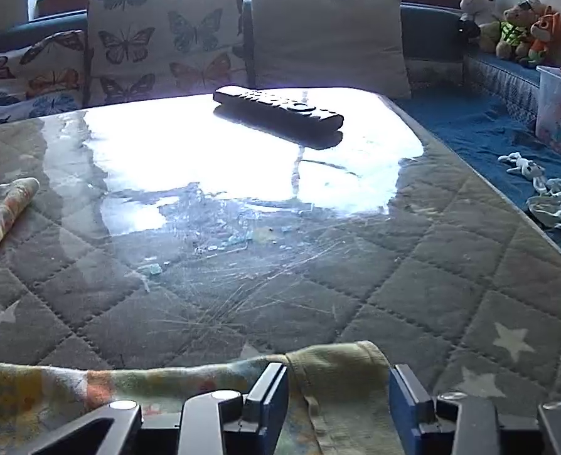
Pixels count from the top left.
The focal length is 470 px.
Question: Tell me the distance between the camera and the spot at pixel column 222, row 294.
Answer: Approx. 24.1 cm

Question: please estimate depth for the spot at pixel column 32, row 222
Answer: Approx. 30.8 cm

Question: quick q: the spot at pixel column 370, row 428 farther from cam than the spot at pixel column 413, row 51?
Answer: No

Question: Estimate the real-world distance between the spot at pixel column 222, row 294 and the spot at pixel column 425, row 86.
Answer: Approx. 181.9 cm

